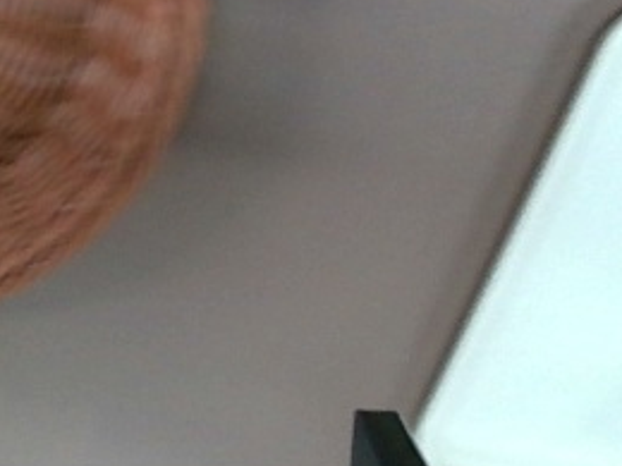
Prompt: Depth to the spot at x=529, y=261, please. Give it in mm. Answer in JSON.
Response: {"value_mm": 448}

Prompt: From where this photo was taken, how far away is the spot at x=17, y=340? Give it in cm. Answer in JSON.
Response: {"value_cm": 43.8}

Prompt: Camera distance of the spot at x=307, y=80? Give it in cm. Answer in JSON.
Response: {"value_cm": 39.1}

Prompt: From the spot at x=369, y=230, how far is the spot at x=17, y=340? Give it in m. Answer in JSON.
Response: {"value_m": 0.174}

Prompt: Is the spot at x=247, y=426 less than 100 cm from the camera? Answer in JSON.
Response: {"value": true}

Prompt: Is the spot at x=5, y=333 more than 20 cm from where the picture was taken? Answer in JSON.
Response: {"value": true}

